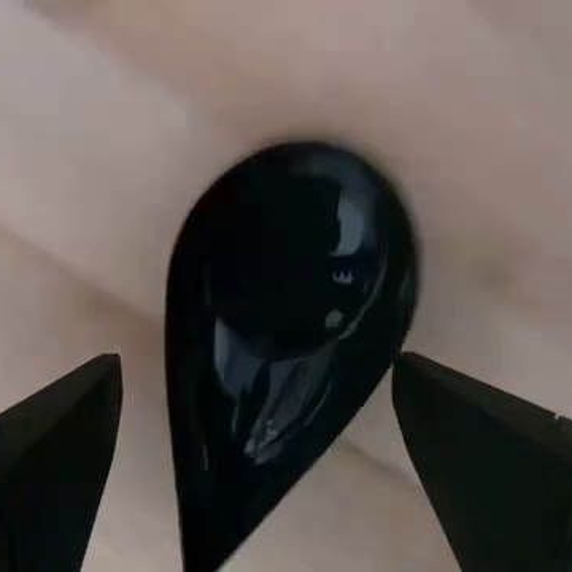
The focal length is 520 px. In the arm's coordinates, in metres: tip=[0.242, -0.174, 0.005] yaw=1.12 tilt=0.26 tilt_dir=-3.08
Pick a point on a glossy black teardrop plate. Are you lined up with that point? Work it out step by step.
Glossy black teardrop plate: at (283, 302)
Where the gripper would land: (263, 375)
Gap right in the picture ≈ 0.005 m
Gap up in the picture ≈ 0.016 m
Picture right, in the arm's axes = (cos(yaw), sin(yaw)) = (cos(1.12), sin(1.12)) = (0.436, 0.900)
Picture up, in the arm's axes = (-sin(yaw), cos(yaw)) = (-0.900, 0.436)
Move = gap right * picture right + gap up * picture up = 0.005 * (0.436, 0.900) + 0.016 * (-0.900, 0.436) = (-0.012, 0.011) m
Target = tip + move = (0.242, -0.174) + (-0.012, 0.011) = (0.230, -0.163) m
Length of the move = sqrt((-0.012)^2 + 0.011^2) = 0.016 m
Lined up (within 0.02 m)? 0.016 < 0.02, so yes
